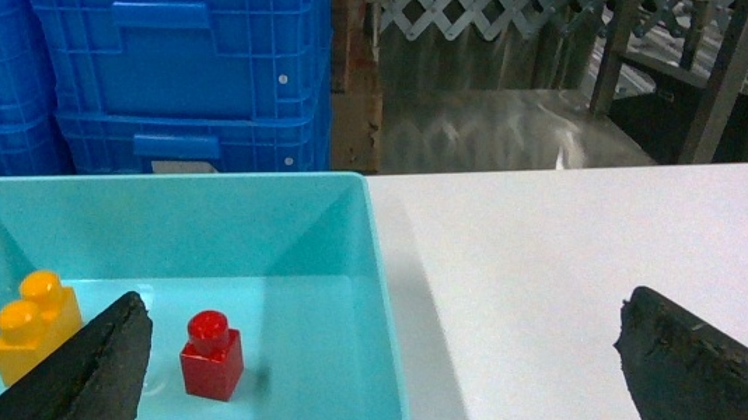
**Question:** Still short of the small glossy red plastic brick after the jaws advance 39 cm straight ahead? Reply YES or NO.
**Answer:** NO

**Question:** What distance along the pointing axis separates the jaws from the shallow turquoise plastic tray in cm? Digits only.
**Answer:** 30.1

**Question:** Relative to the hand, does the small glossy red plastic brick fall on the left or right?
**Answer:** left

